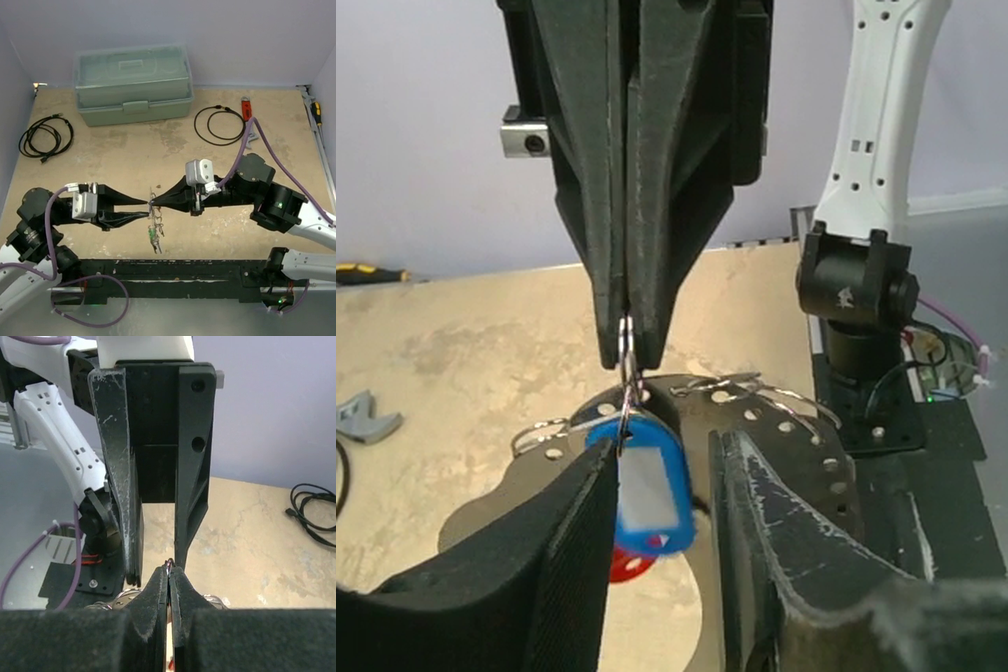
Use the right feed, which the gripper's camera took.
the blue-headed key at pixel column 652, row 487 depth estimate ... 5.7 in
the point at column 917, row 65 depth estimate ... 18.2 in
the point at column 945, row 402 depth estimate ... 21.8 in
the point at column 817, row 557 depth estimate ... 3.2 in
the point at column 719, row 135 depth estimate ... 6.9 in
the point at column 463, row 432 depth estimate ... 25.6 in
